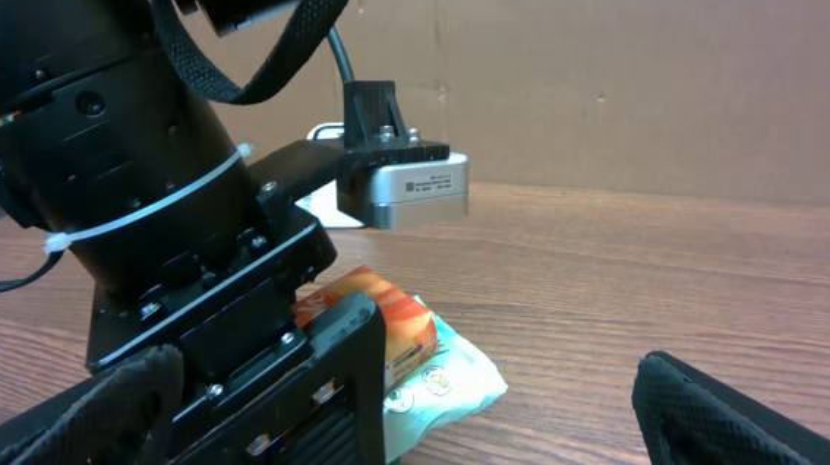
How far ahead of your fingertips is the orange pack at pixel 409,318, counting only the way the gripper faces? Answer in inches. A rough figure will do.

4

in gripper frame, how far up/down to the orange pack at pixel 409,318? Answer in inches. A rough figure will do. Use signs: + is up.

-2

